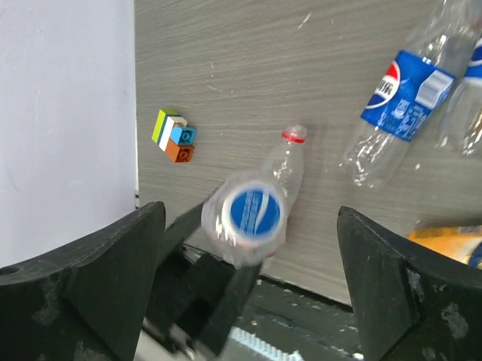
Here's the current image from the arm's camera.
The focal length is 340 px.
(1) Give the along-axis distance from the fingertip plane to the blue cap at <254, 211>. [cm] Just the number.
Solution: 3.6
